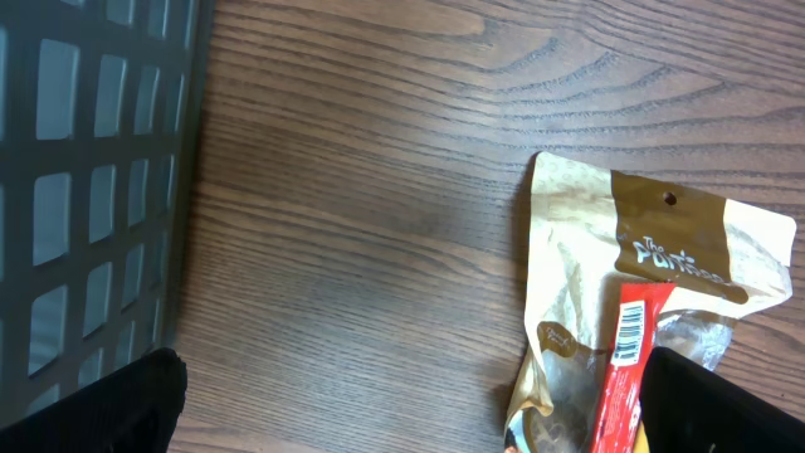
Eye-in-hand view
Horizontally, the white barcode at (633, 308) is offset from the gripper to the right.
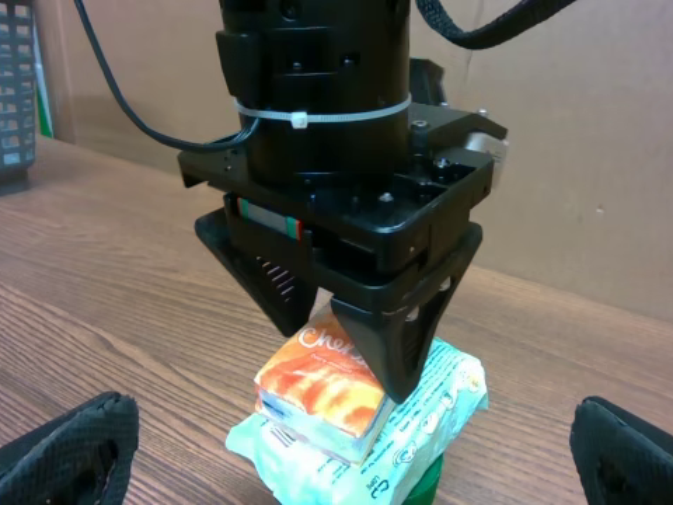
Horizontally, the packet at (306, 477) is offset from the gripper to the left.
